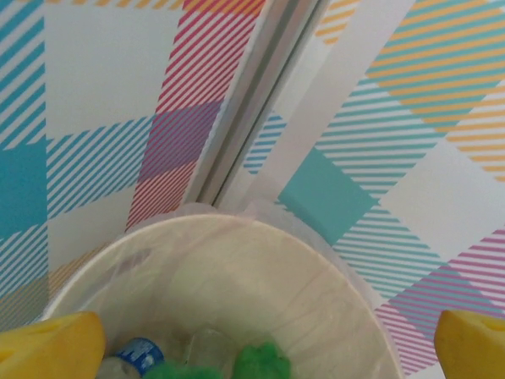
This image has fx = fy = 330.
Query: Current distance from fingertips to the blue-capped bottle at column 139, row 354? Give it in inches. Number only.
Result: 11.1
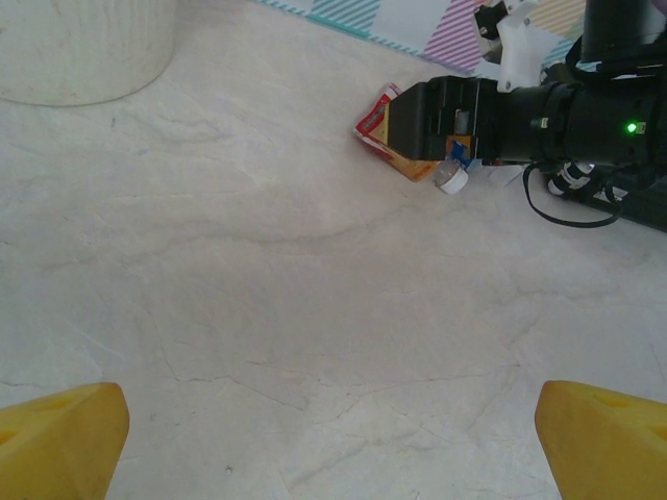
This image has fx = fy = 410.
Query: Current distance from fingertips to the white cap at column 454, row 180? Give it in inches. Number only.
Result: 15.4
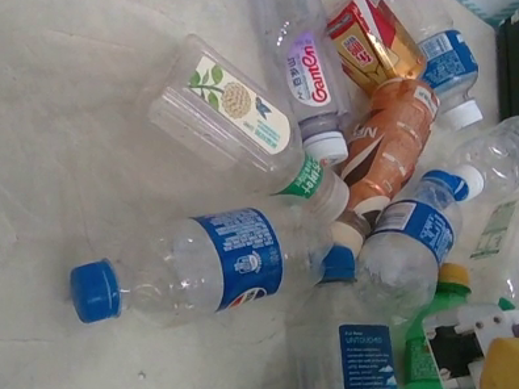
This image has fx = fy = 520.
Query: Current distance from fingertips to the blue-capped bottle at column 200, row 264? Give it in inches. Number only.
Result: 7.3
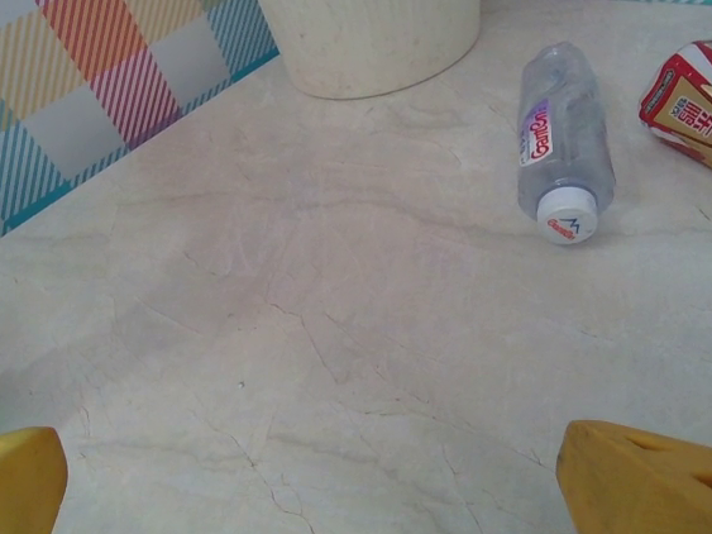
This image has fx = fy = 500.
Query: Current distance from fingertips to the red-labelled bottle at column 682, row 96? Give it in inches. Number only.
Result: 13.6
